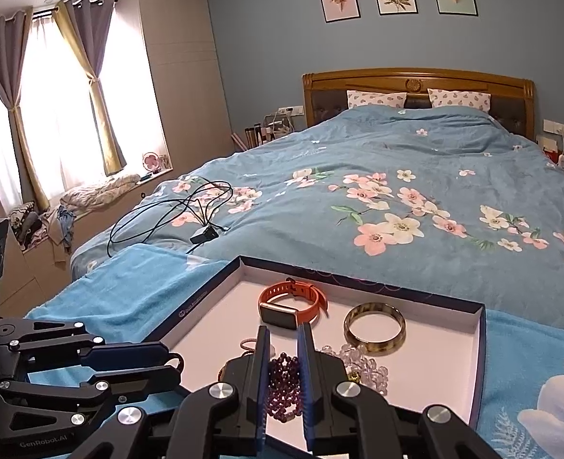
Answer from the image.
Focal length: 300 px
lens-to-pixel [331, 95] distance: 84.0 in.
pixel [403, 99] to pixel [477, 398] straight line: 80.6 in.
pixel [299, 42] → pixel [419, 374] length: 101.0 in.
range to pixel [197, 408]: 2.6 in.
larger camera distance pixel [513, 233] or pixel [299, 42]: Pixel [299, 42].
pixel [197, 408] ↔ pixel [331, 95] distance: 93.6 in.
